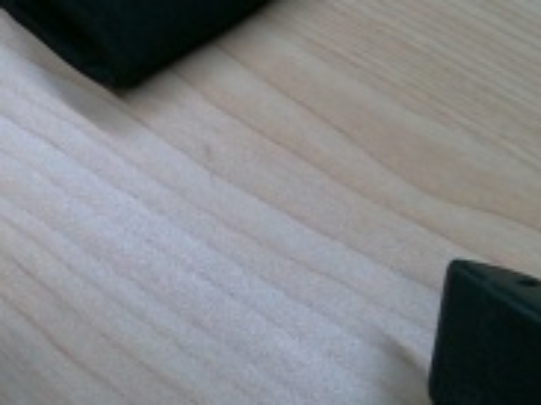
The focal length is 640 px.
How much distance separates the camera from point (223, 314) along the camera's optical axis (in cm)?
10.9

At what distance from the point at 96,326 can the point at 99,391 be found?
0.011 m

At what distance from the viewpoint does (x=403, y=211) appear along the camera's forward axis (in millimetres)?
127

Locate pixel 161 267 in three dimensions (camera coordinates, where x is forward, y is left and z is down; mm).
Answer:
(112, 19, 11)

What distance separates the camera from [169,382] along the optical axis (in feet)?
0.329

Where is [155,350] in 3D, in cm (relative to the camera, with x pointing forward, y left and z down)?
(10.3, 1.9, 2.4)

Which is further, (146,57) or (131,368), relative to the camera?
(146,57)

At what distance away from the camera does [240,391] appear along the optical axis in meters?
0.102

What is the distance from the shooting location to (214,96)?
136mm

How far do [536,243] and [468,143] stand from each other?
0.079 feet

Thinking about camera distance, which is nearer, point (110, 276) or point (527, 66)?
point (110, 276)

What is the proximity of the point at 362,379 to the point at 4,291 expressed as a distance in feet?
0.201

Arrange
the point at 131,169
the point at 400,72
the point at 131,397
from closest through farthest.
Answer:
the point at 131,397
the point at 131,169
the point at 400,72

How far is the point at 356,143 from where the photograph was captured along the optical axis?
0.443 feet

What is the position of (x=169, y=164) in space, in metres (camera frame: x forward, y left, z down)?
(0.124, 0.020, -0.007)

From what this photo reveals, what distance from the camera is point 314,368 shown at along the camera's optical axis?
107 millimetres

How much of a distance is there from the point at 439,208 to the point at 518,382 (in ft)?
0.174

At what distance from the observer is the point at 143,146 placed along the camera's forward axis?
0.125 meters

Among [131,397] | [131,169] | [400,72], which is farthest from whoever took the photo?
[400,72]

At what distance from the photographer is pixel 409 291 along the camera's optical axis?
0.387 feet

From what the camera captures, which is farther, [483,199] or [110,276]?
[483,199]

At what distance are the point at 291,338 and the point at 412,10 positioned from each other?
3.45 inches

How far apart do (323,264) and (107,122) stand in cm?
5.1
